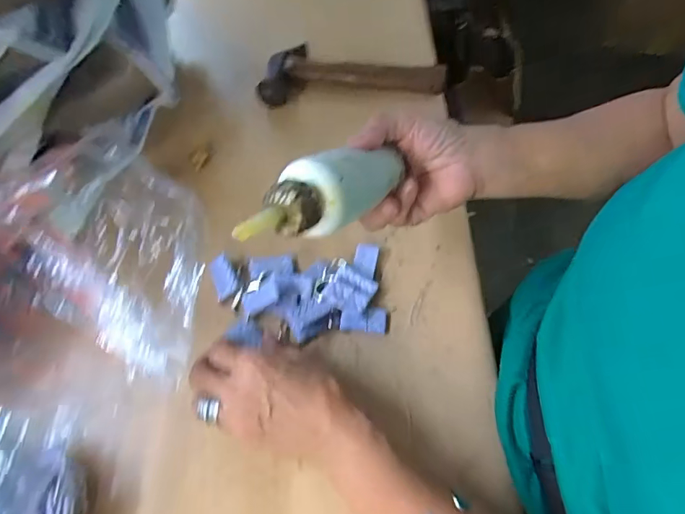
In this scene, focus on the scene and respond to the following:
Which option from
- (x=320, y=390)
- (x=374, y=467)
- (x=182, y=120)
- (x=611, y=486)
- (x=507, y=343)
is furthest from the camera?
(x=182, y=120)

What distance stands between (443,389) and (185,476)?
200mm

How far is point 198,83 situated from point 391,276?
1.065 ft

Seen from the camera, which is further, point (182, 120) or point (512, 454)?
point (182, 120)

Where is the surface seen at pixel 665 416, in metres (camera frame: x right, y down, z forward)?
(0.154, 0.076, 0.207)

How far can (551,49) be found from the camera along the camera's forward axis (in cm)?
164.8

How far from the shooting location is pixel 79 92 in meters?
0.393

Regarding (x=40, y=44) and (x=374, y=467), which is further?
(x=40, y=44)

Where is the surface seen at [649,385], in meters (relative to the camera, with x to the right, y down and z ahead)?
(0.153, 0.064, 0.217)

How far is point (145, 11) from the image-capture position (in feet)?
1.383

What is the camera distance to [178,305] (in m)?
0.316

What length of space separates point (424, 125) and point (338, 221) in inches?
3.90

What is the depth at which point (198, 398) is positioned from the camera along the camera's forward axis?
314 millimetres

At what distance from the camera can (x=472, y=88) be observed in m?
1.160

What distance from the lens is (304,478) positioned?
324mm

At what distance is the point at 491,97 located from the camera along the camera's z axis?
1.174 m

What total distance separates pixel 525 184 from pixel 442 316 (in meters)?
0.130

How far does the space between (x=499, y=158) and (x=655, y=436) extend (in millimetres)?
189

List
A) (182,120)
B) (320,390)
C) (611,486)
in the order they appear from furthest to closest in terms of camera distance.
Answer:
(182,120) > (320,390) > (611,486)

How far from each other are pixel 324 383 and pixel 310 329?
0.073 metres

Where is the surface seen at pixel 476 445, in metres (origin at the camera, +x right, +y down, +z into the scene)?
(0.097, 0.137, 0.324)

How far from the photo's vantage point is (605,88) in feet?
4.613
